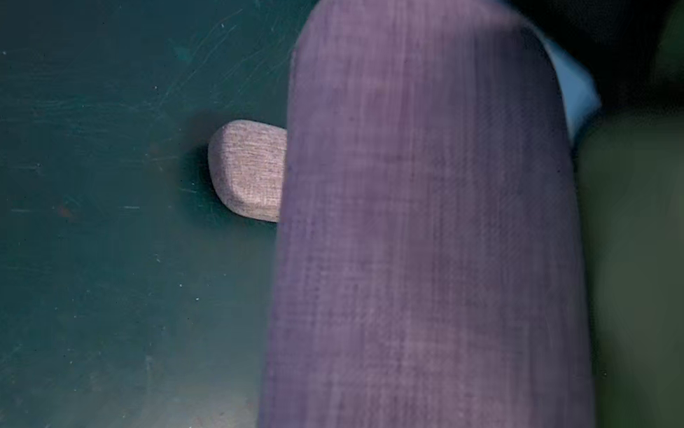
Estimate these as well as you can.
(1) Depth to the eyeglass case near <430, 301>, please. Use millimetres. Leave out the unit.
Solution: 80
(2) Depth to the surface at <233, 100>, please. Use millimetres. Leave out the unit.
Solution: 359
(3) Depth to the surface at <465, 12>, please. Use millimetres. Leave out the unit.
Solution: 87
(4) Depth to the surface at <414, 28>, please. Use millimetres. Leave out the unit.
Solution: 87
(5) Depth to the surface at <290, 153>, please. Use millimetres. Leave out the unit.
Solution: 86
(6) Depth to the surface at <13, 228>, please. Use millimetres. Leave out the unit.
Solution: 246
